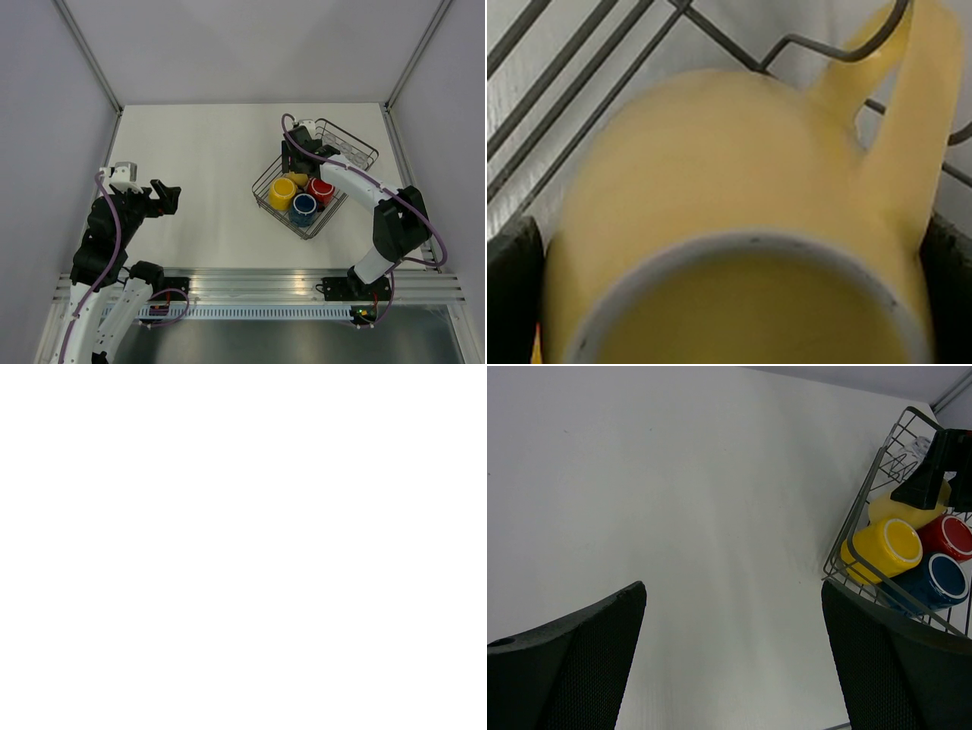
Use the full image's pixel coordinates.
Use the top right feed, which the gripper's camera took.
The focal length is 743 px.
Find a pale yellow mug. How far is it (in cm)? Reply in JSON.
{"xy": [745, 325], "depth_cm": 10.9}
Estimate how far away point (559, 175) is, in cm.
25.1
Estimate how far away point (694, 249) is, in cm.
10.5
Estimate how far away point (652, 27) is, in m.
0.247
